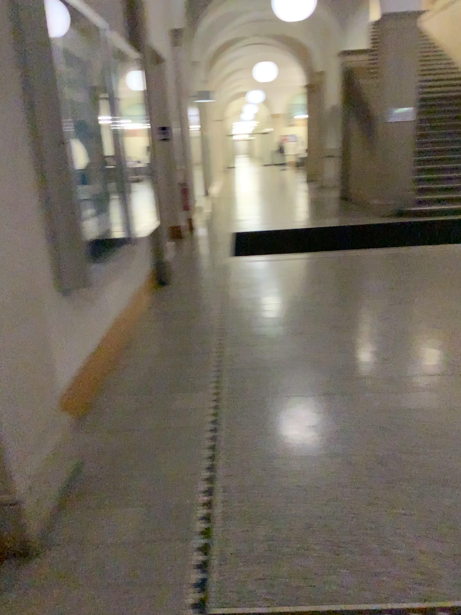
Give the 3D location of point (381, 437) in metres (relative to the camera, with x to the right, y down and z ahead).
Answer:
(0.74, 0.66, 2.48)

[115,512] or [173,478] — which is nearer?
[115,512]

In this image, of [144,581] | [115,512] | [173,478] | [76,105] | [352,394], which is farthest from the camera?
[76,105]

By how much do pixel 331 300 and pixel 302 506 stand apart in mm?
2794

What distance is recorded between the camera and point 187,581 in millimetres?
1716

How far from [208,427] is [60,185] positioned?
4.91 feet

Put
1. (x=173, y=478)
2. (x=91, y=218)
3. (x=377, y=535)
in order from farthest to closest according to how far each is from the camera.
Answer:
(x=91, y=218) → (x=173, y=478) → (x=377, y=535)

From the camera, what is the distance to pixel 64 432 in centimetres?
263

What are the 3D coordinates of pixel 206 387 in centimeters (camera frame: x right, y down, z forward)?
(-14, 52, 311)

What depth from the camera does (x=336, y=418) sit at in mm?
2674

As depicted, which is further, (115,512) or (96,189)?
(96,189)

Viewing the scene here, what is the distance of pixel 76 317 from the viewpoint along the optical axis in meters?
3.30

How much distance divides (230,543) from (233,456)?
54 centimetres

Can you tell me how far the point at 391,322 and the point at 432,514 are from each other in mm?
2166

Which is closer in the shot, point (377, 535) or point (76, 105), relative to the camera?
point (377, 535)

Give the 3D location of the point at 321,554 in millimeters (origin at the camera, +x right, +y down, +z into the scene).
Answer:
(324, 892, 1792)

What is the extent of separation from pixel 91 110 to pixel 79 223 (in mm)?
915

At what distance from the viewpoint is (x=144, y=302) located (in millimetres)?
4859

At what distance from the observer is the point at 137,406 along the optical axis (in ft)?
9.55

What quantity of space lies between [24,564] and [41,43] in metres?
2.39

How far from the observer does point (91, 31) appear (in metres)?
3.41

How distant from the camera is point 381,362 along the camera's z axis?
10.8 feet

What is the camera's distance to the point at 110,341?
3871 mm
